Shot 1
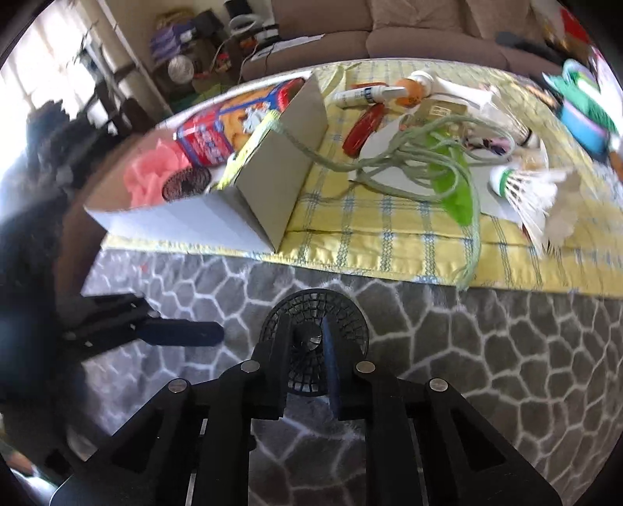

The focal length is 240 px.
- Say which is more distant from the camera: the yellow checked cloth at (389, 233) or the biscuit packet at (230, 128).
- Checking the yellow checked cloth at (389, 233) against the biscuit packet at (230, 128), the farther from the camera turns out to be the biscuit packet.
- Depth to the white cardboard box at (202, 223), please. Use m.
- Measured from the camera, the white cardboard box at (202, 223) is 0.146 m away.
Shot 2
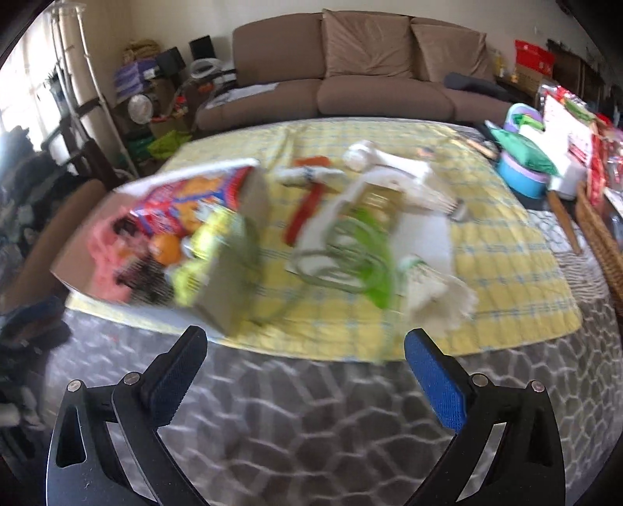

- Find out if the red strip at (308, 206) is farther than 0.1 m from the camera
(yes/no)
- Yes
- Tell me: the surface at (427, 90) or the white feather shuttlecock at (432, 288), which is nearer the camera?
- Of the white feather shuttlecock at (432, 288) and the surface at (427, 90), the one nearer the lens is the white feather shuttlecock at (432, 288).
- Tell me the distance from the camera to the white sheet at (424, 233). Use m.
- The depth of the white sheet at (424, 233) is 0.251 m.
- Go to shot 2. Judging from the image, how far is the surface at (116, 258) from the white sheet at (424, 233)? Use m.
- The estimated distance from the white sheet at (424, 233) to the surface at (116, 258) is 0.416 m.
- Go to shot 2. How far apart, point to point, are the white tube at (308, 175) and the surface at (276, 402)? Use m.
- The distance of the white tube at (308, 175) from the surface at (276, 402) is about 0.267 m.
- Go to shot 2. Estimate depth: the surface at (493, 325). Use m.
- Looking through the camera, the surface at (493, 325) is about 0.168 m away.
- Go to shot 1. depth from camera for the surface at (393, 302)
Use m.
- The surface at (393, 302) sits 0.135 m from the camera.
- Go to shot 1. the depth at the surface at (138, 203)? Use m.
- From where the picture was taken, the surface at (138, 203) is about 0.263 m away.
